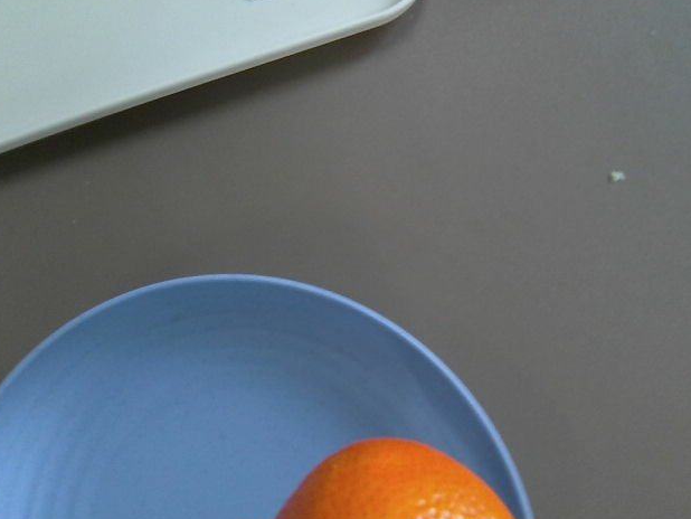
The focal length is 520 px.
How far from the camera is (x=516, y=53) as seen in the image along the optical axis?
0.235 meters

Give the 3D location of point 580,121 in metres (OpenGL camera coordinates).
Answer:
(0.105, 0.062, -0.231)

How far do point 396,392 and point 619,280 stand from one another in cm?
10.8

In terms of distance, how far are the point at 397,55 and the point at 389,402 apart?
154 millimetres

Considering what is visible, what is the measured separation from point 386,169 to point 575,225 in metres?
0.086

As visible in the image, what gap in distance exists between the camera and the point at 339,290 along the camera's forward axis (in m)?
0.226

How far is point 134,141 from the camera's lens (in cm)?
23.7

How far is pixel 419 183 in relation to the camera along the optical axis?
9.07 inches

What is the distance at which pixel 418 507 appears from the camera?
0.115 m

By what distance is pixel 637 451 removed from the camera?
21.5 cm

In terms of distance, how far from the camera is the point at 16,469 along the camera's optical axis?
0.206m

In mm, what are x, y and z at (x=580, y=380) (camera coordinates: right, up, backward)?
(100, -51, -219)

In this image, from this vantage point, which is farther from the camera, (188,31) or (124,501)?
(188,31)

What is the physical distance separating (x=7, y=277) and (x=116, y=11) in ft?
0.436

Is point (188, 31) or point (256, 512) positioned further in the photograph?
point (188, 31)

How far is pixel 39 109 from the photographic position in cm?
23.7

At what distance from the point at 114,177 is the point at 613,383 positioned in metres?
0.237

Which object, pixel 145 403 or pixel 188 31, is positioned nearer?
pixel 145 403

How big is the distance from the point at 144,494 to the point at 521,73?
0.247 m

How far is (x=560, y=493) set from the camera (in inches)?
8.43

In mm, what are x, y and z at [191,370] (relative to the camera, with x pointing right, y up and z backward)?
(-65, -47, -218)
